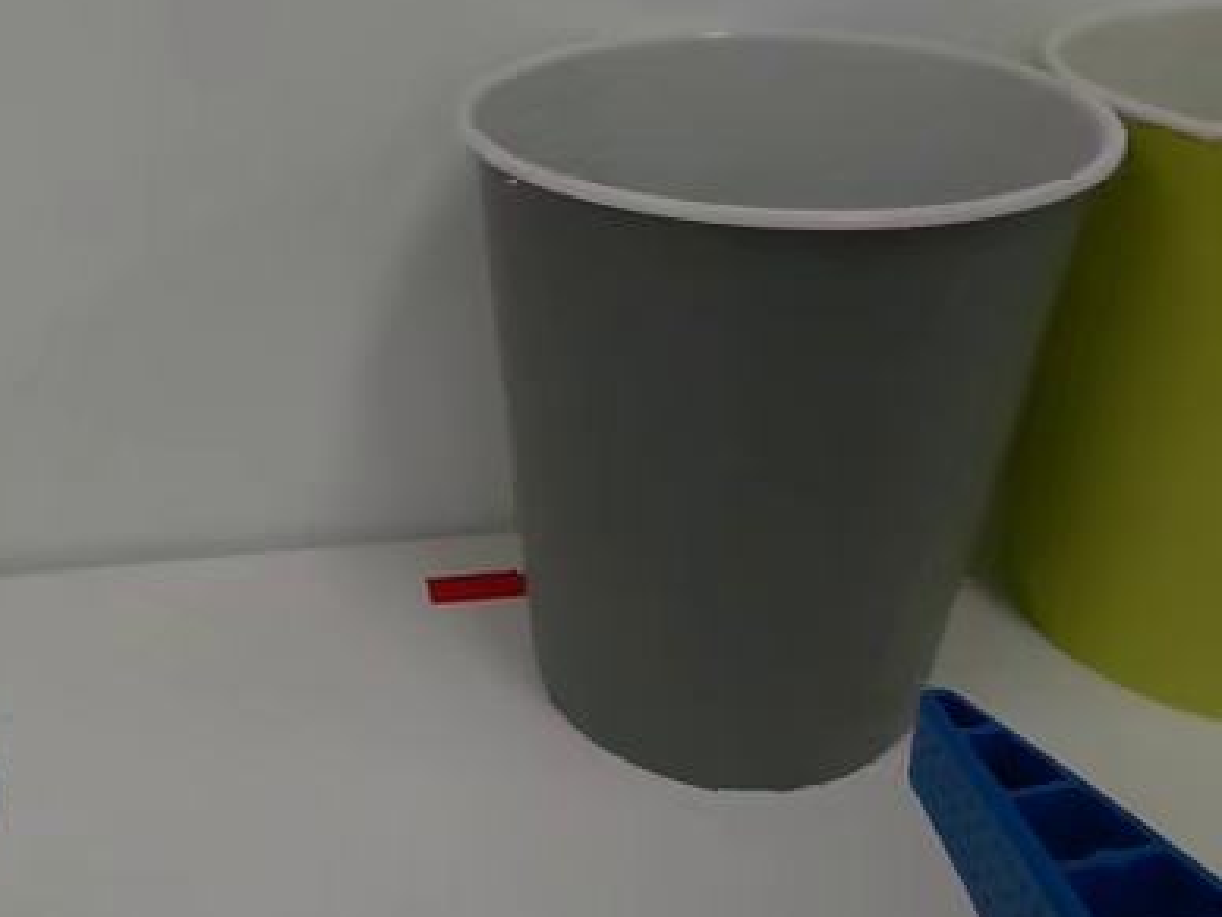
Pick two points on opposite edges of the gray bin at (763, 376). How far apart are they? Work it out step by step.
True size ~ 28.2 cm
Edge pixels: (793, 36), (793, 783)
Size in pixels = 783 - 36 = 747 px
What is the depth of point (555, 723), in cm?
47.9
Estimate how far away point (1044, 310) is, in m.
0.371
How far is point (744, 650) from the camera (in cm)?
40.7
